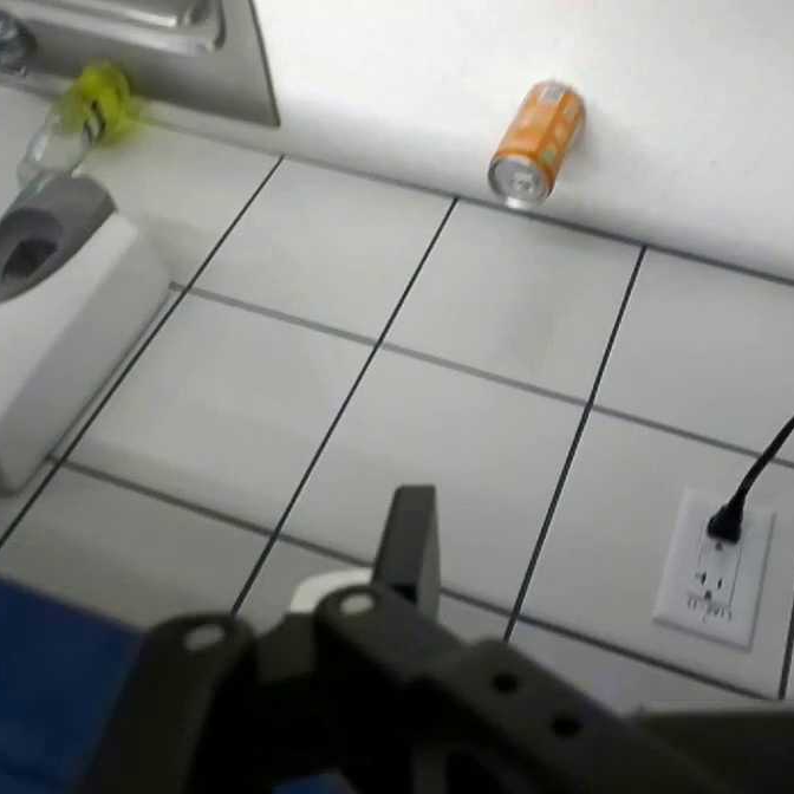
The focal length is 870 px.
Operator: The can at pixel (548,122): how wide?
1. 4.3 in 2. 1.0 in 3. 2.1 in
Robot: 3
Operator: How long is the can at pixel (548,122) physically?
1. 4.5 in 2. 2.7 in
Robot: 1
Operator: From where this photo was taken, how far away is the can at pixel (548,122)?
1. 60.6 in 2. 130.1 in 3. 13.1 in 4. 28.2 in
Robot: 4
